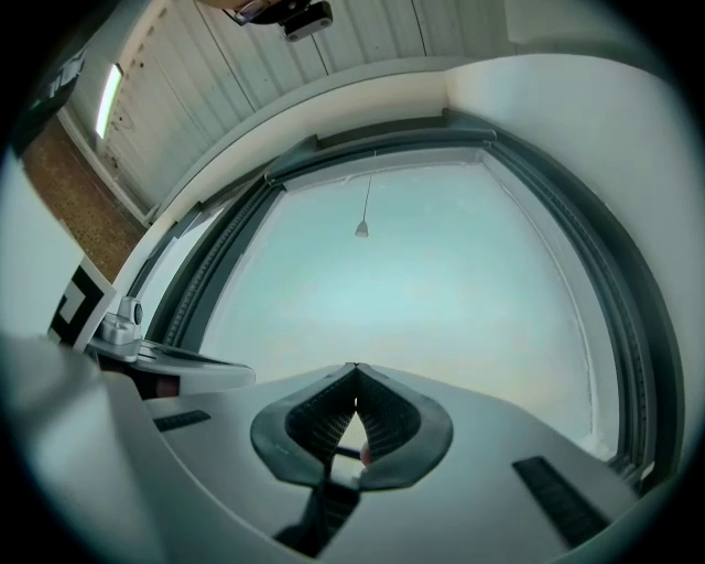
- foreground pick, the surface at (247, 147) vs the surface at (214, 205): the surface at (247, 147)
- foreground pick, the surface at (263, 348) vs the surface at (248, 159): the surface at (263, 348)
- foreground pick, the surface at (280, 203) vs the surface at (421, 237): the surface at (421, 237)
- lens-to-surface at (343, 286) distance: 28.9 cm
